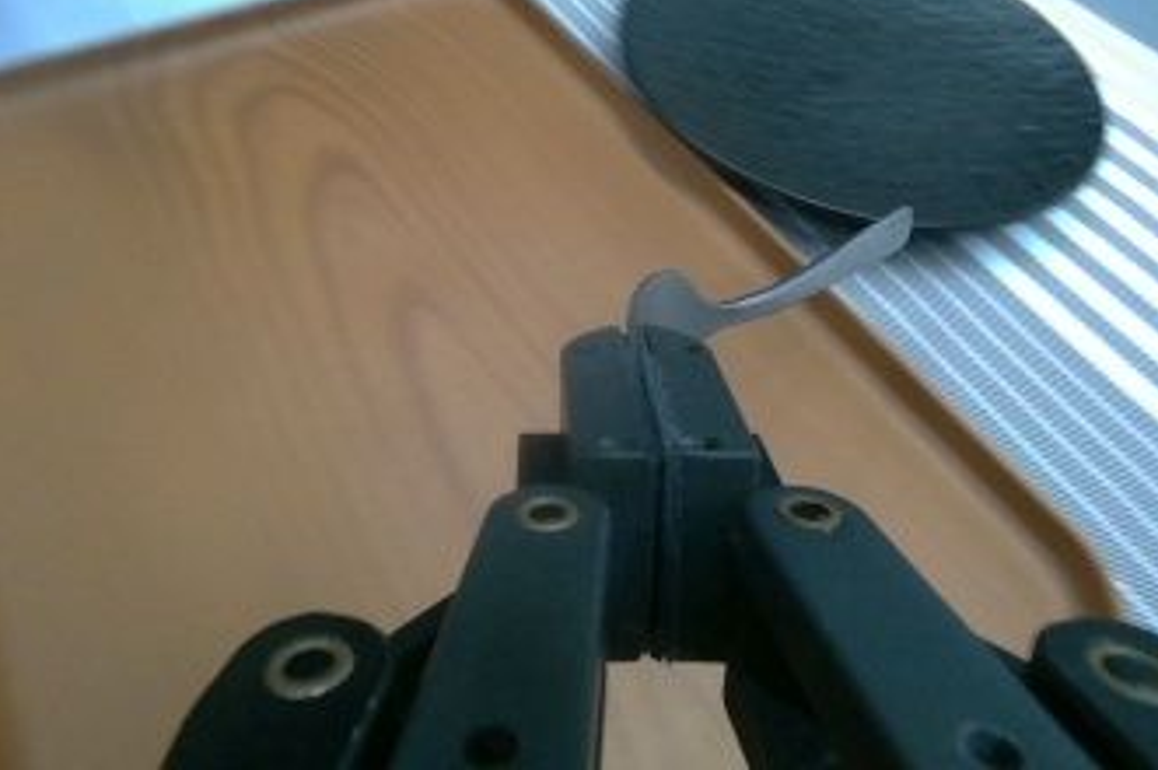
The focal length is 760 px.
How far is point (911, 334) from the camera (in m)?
0.267
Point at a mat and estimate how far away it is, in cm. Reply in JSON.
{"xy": [1047, 334], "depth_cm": 27.1}
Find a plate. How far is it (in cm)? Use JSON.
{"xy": [865, 71], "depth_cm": 33.6}
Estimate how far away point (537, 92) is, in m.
0.323
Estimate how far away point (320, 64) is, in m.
0.323
